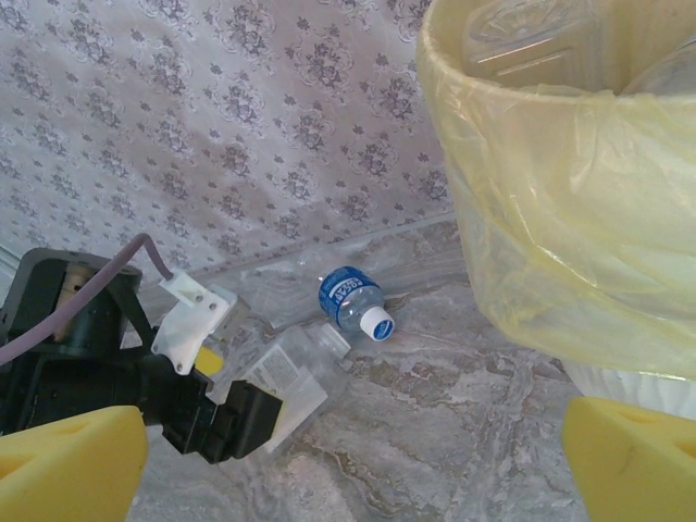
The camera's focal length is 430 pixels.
<question>How long is the small blue-labelled bottle, measured along its longest visible side? Reply in plain English.</question>
<answer>I'd guess 3.8 inches.</answer>
<question>how wide the small blue-labelled bottle is? Reply in plain English.</question>
<answer>About 2.5 inches, judging by the image.</answer>
